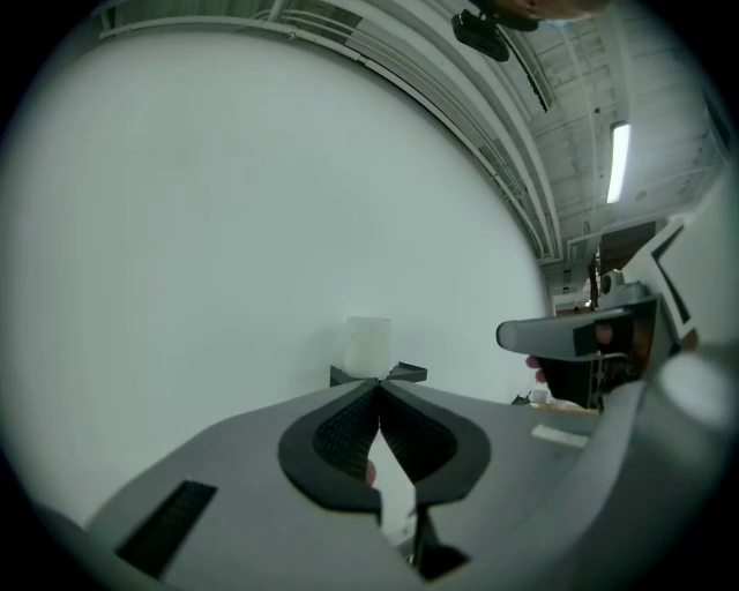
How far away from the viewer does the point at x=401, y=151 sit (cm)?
60.6 cm
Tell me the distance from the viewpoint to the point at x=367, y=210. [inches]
17.7 in
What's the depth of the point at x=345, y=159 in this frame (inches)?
17.3 in
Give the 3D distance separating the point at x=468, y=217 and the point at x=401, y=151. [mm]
504 mm
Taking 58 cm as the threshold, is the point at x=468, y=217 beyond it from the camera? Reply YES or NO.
YES
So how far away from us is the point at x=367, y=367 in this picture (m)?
0.290 m
